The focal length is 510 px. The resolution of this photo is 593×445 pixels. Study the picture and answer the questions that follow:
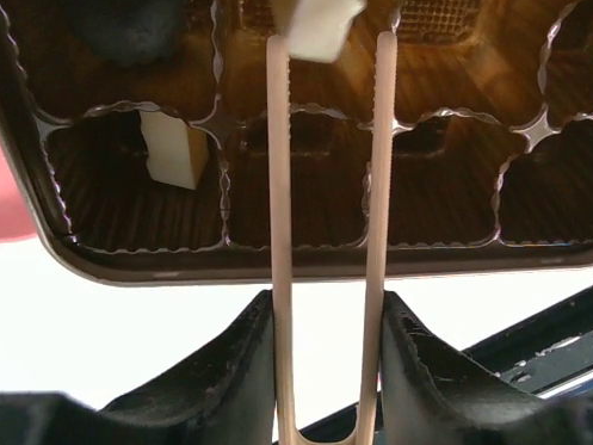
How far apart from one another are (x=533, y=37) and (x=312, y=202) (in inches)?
3.16

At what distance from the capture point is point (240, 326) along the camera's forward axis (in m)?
0.112

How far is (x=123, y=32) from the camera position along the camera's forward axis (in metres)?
0.136

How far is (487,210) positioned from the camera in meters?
0.163

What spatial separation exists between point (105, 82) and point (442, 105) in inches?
3.53

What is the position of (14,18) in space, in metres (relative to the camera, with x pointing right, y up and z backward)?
(-0.059, 0.043, -0.113)

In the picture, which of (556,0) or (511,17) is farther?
(511,17)

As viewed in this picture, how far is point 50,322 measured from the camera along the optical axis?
247 mm

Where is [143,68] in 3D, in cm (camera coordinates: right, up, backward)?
(-4.1, 4.1, -14.2)

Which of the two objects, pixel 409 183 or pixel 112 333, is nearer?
pixel 409 183

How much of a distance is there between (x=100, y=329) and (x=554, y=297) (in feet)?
0.770

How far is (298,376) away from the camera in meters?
0.294

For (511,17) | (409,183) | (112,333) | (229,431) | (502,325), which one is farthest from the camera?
(502,325)

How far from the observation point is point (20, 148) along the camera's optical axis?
124mm

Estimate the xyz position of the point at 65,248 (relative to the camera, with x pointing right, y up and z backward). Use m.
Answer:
(-0.063, -0.007, -0.144)

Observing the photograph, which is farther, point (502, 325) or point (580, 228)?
point (502, 325)

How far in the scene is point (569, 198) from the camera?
16.6 cm

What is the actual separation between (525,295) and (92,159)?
219 mm

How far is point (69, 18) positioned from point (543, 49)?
121 mm

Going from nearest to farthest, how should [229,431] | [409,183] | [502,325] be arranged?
1. [229,431]
2. [409,183]
3. [502,325]

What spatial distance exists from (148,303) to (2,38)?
15.2cm

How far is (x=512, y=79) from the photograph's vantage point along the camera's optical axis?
0.145m

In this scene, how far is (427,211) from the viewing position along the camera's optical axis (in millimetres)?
168
